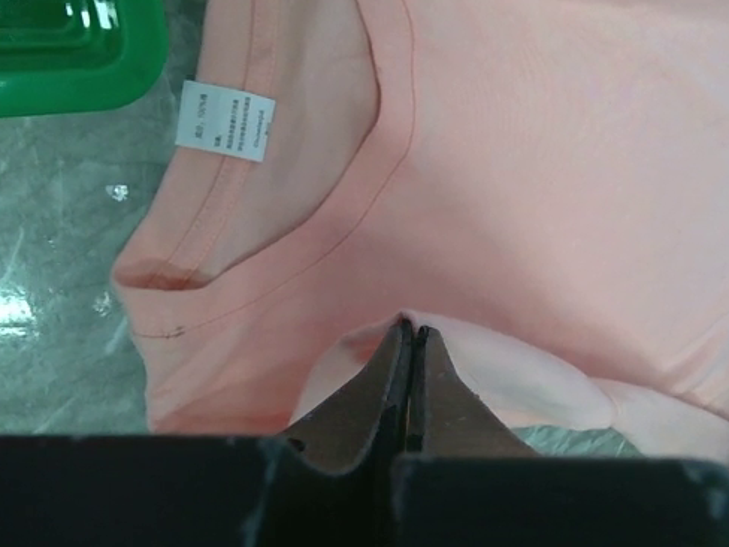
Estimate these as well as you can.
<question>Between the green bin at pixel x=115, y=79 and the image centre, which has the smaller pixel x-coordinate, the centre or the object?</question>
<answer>the object</answer>
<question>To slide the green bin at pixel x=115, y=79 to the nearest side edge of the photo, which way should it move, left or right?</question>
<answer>left</answer>
